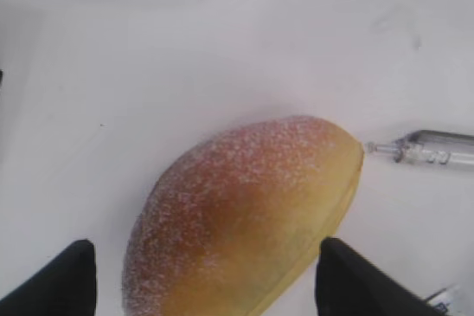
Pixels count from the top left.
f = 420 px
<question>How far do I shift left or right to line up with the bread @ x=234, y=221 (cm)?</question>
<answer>Right: 1.0 cm.</answer>
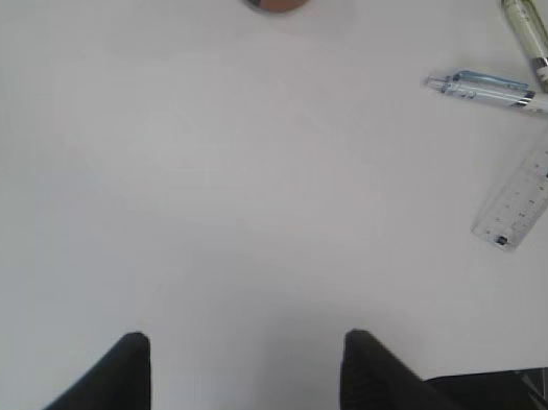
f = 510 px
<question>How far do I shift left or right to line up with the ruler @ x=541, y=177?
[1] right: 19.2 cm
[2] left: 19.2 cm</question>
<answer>1</answer>
